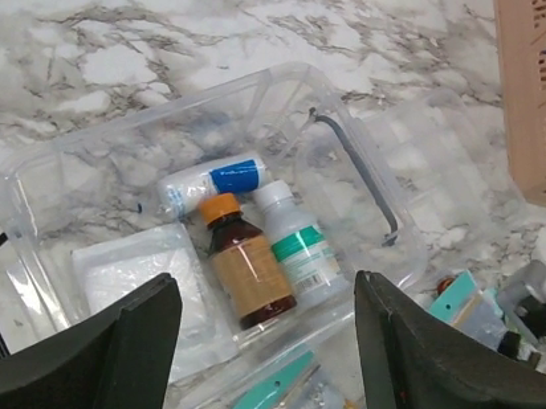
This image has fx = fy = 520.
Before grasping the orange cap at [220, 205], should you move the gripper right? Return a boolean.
False

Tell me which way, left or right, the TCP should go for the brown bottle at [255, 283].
Left!

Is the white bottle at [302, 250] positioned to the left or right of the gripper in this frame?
Right for the white bottle at [302, 250].

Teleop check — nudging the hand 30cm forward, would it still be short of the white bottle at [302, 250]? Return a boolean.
False

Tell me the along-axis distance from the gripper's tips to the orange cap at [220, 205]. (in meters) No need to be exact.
It's 0.17m.

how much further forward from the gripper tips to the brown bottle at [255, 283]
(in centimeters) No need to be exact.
Looks like 12cm.

